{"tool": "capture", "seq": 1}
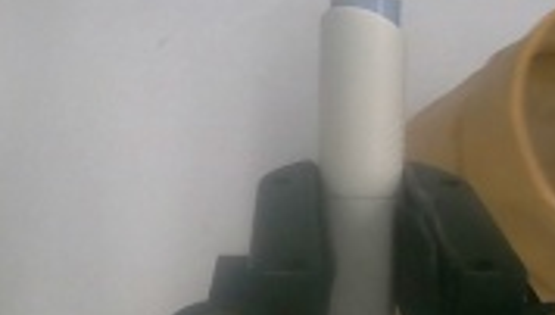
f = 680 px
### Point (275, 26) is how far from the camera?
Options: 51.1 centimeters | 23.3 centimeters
23.3 centimeters

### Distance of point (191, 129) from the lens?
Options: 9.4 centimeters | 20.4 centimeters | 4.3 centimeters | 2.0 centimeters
20.4 centimeters

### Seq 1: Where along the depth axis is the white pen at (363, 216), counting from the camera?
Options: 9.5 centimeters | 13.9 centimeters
9.5 centimeters

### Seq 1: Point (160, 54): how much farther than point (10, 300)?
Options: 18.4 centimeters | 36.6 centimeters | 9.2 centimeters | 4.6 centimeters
4.6 centimeters

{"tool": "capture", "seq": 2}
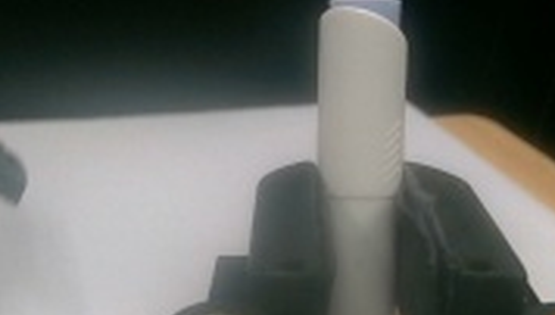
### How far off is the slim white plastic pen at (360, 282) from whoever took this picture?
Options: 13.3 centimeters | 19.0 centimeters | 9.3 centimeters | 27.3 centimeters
9.3 centimeters

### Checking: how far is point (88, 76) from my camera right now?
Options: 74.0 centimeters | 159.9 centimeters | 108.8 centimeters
108.8 centimeters

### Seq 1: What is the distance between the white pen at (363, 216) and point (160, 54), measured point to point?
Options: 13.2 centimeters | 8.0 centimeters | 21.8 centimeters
13.2 centimeters

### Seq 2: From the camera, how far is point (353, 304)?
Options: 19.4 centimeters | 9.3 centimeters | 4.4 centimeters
9.3 centimeters

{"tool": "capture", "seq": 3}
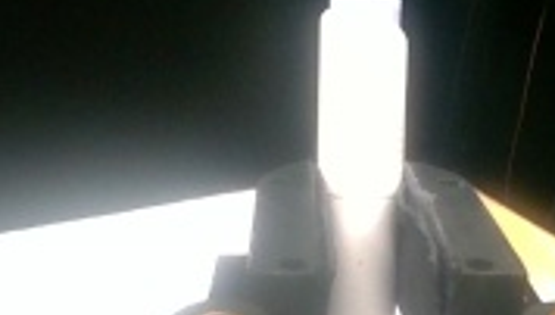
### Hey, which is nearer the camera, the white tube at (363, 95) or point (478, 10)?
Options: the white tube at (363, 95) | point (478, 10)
the white tube at (363, 95)

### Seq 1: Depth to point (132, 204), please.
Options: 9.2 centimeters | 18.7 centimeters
18.7 centimeters

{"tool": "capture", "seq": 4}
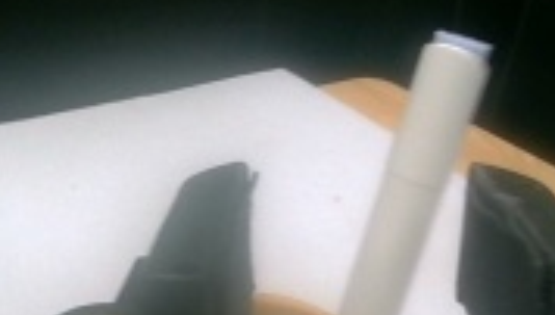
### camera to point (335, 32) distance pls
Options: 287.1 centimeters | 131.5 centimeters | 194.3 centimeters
131.5 centimeters

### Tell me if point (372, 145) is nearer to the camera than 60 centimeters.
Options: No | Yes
Yes

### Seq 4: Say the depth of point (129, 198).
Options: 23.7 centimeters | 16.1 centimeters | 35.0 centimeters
35.0 centimeters

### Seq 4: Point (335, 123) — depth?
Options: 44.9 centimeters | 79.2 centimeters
44.9 centimeters

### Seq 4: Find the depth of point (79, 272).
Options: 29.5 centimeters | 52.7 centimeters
29.5 centimeters

